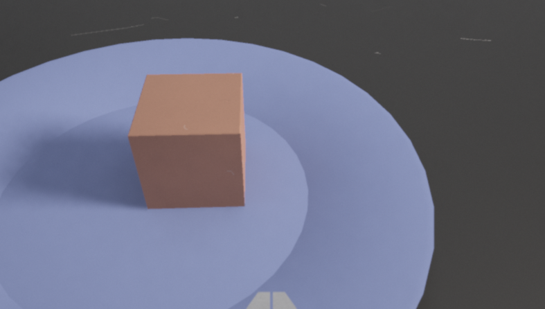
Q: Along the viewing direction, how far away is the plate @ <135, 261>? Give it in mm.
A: About 174 mm from the camera.
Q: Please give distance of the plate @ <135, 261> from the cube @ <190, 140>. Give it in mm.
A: Close to 51 mm.
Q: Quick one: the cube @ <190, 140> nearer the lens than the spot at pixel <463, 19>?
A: yep
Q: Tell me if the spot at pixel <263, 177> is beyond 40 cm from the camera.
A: nope
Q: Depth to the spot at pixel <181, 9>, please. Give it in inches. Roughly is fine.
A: I'd say 14 in.
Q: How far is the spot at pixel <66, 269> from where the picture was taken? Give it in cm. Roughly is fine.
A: Estimated at 17 cm.
